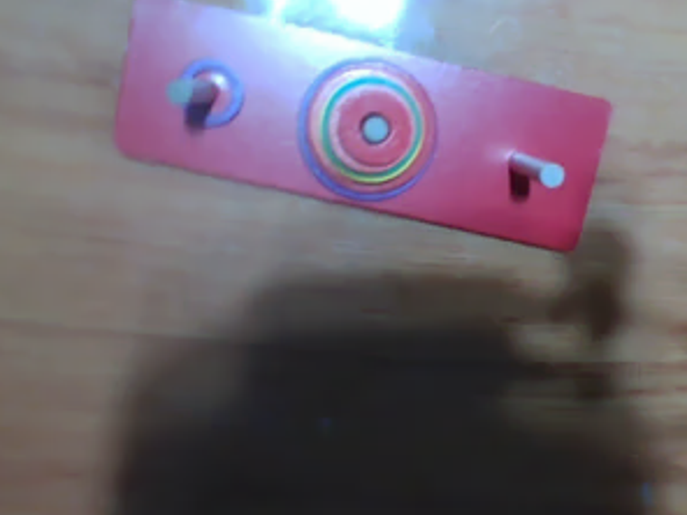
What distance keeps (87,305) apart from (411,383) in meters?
0.13

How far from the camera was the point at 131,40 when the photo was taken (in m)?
0.40

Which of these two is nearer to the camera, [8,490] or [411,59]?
[411,59]

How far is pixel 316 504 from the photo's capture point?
16.79 inches

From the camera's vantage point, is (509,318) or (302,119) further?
(509,318)

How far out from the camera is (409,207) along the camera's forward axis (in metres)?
0.40

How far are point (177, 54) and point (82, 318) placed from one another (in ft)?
0.35

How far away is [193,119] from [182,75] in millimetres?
16

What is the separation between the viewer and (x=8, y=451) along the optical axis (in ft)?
1.38

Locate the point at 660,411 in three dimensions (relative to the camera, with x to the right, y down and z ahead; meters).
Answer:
(0.131, 0.063, 0.423)

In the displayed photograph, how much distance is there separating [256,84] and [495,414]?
160 millimetres

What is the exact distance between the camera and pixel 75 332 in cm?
41.6

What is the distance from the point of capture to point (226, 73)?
15.53 inches

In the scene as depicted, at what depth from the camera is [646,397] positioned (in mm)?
422

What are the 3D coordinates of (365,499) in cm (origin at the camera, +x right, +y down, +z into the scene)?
(0.9, 10.0, 42.7)

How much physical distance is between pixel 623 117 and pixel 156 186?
0.18 metres

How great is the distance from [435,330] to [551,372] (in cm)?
5.1

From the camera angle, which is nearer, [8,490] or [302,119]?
[302,119]

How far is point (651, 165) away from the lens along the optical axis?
0.41 meters

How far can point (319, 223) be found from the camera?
41.1 cm

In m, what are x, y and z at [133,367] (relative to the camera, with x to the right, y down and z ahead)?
(-0.082, 0.044, 0.418)
